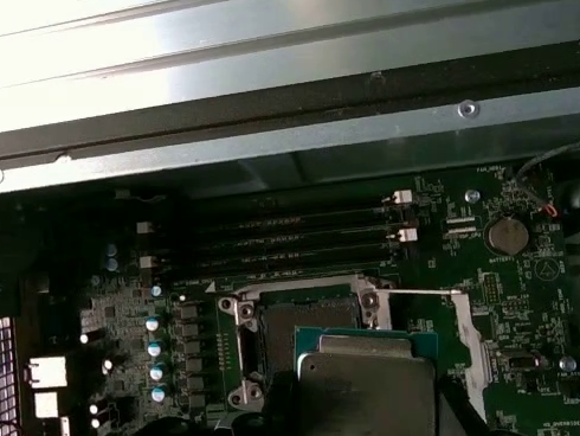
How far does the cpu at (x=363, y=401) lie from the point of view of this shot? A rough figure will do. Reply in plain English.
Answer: From the lens, the cpu at (x=363, y=401) is about 14 centimetres away.
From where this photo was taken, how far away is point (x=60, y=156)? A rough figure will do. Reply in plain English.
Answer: The range from the camera to point (x=60, y=156) is 13 centimetres.
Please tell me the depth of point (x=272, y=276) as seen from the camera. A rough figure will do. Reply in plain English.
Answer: Point (x=272, y=276) has a depth from the camera of 27 centimetres.
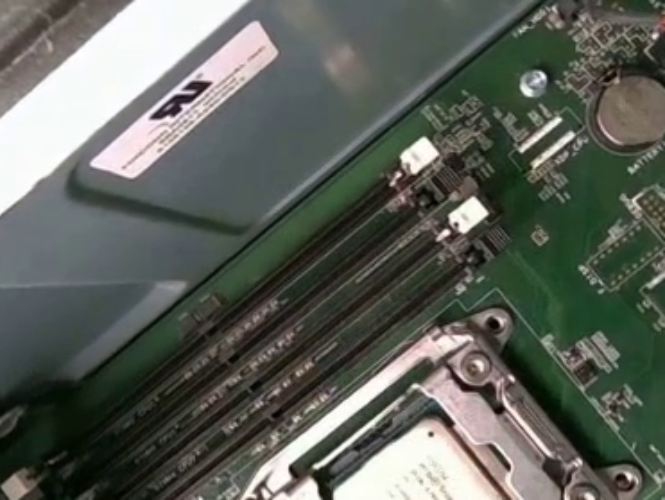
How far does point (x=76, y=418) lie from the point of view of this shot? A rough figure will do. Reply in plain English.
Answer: From the lens, point (x=76, y=418) is about 21 centimetres away.
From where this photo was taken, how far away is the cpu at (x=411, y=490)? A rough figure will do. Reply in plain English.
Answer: The range from the camera to the cpu at (x=411, y=490) is 19 centimetres.
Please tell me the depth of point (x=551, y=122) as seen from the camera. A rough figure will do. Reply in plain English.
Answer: Point (x=551, y=122) has a depth from the camera of 20 centimetres.
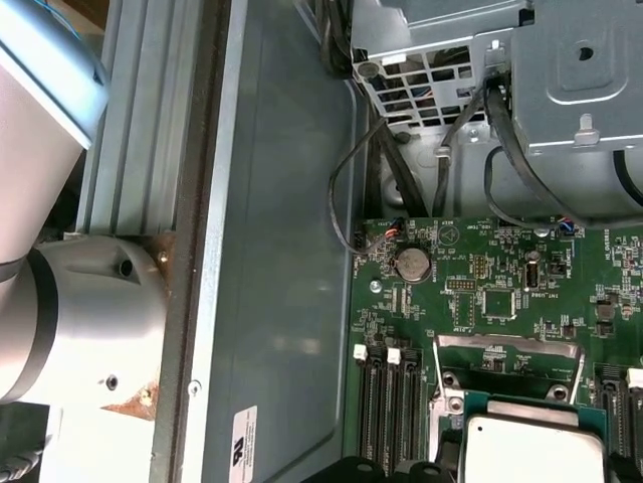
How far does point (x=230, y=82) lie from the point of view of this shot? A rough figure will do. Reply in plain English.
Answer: From the lens, point (x=230, y=82) is about 7 centimetres away.
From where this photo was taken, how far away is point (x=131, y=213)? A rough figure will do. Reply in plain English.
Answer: The range from the camera to point (x=131, y=213) is 12 centimetres.
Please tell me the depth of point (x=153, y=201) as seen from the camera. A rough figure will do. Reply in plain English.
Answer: Point (x=153, y=201) has a depth from the camera of 12 centimetres.
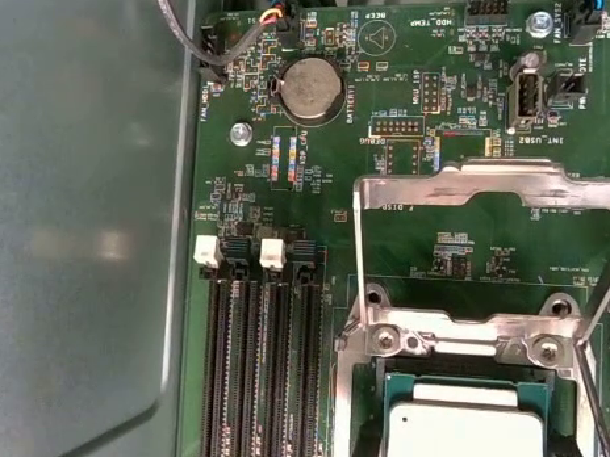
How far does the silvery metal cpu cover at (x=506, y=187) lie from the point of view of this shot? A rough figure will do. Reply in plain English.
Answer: From the lens, the silvery metal cpu cover at (x=506, y=187) is about 10 centimetres away.
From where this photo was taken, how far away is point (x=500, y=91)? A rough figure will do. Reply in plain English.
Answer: The range from the camera to point (x=500, y=91) is 15 centimetres.
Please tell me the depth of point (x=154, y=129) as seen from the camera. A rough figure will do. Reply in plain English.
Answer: Point (x=154, y=129) has a depth from the camera of 15 centimetres.
